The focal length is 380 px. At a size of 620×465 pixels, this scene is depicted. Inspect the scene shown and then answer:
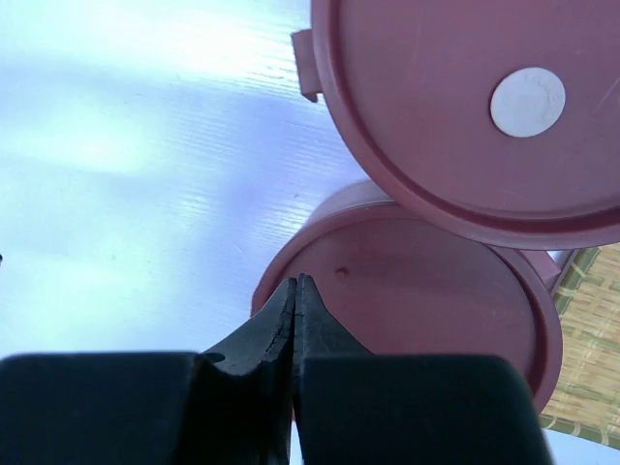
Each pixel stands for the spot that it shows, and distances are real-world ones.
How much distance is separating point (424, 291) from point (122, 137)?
0.218m

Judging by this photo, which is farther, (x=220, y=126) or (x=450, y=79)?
(x=220, y=126)

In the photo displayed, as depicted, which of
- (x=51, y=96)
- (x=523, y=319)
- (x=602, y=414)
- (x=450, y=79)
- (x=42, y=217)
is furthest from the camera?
(x=42, y=217)

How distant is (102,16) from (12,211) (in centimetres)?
17.5

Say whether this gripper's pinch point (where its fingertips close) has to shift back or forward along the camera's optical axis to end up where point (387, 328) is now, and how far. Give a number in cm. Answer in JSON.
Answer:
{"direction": "forward", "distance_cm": 4.0}

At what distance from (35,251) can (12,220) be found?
0.030 meters

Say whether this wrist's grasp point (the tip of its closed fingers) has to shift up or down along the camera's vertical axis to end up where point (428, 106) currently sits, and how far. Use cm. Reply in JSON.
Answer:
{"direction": "up", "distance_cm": 6.2}

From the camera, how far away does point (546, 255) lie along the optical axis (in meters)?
0.160

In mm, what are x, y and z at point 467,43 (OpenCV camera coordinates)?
(48, -59, 117)

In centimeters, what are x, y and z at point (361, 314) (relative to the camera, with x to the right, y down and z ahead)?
(2.5, 3.9, 19.0)

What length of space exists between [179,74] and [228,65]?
0.033 metres

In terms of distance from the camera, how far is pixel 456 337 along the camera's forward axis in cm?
18.2

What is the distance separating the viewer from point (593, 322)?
0.216 meters

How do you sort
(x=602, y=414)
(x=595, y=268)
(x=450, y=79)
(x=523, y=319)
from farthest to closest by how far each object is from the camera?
(x=602, y=414)
(x=595, y=268)
(x=523, y=319)
(x=450, y=79)

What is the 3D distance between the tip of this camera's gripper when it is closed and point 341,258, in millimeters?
39

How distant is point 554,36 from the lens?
0.366ft

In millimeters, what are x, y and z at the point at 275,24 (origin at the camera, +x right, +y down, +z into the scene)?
(-20, -117, 211)

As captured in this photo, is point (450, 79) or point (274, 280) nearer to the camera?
point (450, 79)

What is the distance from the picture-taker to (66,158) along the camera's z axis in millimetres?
273

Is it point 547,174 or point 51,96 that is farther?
point 51,96

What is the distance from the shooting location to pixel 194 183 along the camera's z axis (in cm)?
25.6

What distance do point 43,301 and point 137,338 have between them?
0.093 metres

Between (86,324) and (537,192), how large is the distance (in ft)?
1.126

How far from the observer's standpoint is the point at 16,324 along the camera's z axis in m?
0.345

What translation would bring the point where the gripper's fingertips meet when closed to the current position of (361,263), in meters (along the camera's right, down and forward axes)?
(0.029, -0.006, 0.031)

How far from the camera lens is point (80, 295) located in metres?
0.314

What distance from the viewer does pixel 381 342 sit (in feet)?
0.630
